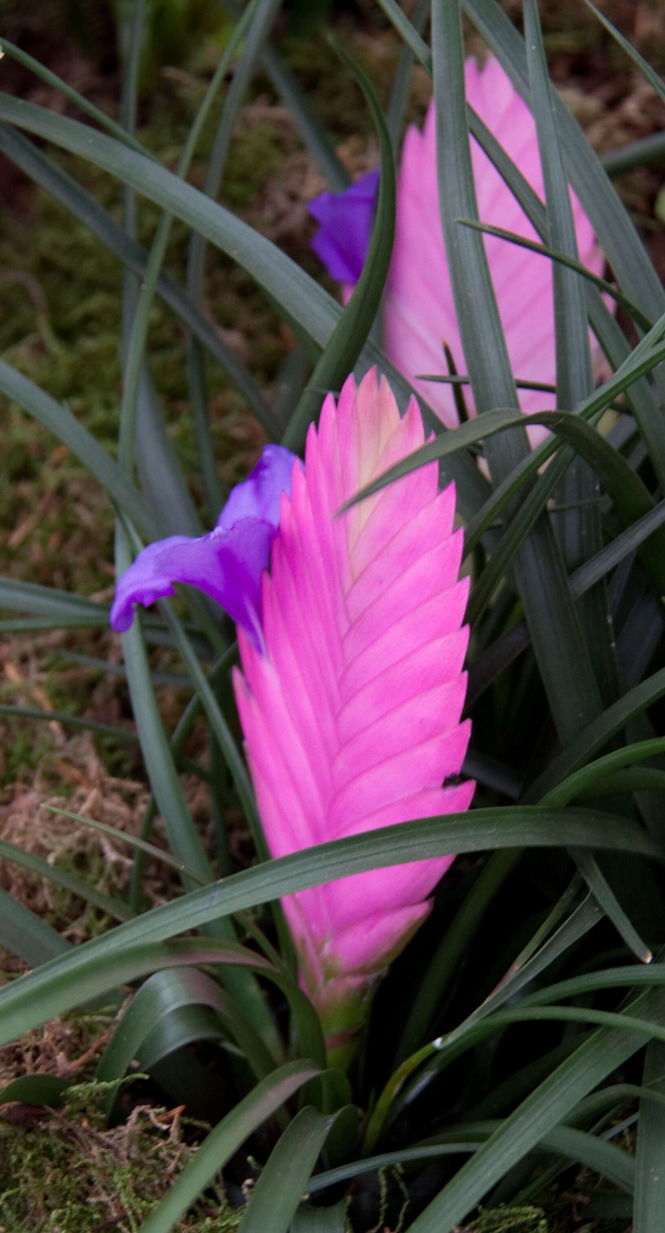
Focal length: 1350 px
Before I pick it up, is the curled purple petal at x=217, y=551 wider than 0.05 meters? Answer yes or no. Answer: No
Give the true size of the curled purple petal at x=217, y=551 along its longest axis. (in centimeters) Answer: 4.8 centimeters or so.
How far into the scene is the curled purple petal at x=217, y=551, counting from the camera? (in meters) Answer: I'd estimate 0.264 meters.
